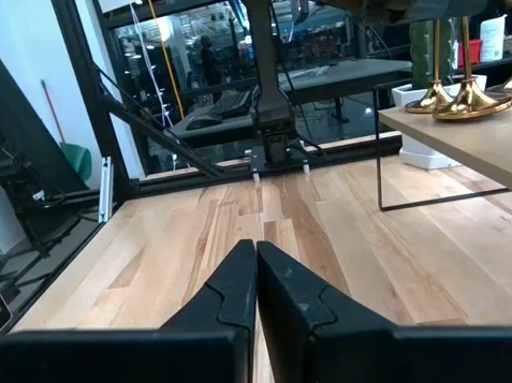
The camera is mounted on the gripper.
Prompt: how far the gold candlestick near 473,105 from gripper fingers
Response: about 35.5 cm

